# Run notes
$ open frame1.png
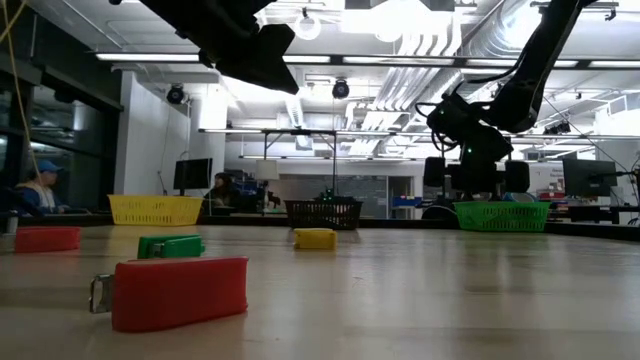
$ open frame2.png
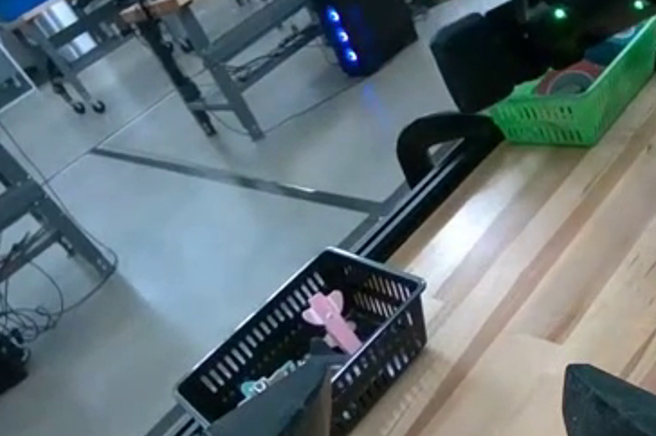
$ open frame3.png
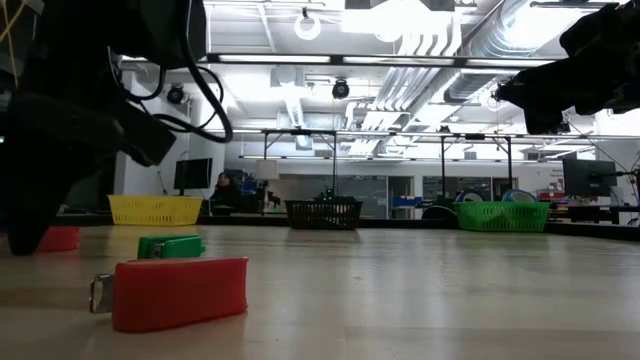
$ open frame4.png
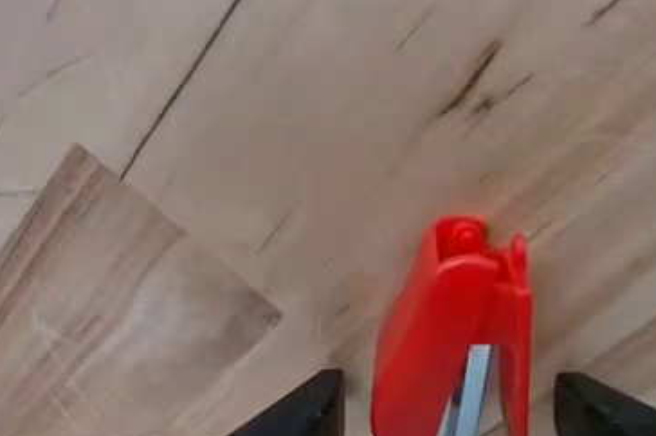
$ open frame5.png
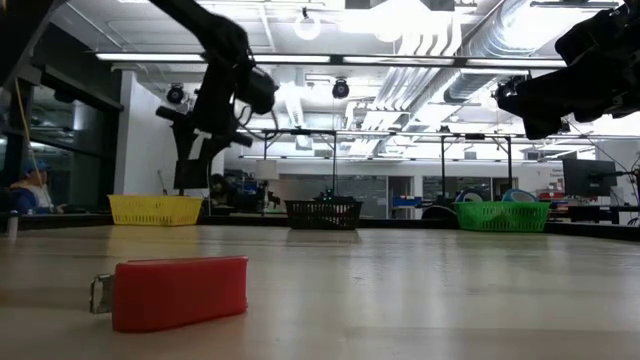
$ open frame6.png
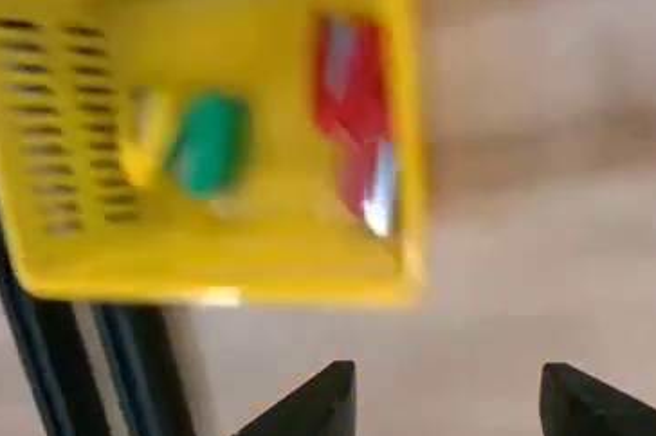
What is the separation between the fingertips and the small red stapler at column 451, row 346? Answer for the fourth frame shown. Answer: 3 cm, roughly.
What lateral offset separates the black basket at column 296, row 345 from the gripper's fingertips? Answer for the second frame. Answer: That's 9 cm to the left.
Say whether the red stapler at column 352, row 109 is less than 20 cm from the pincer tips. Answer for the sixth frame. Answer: yes
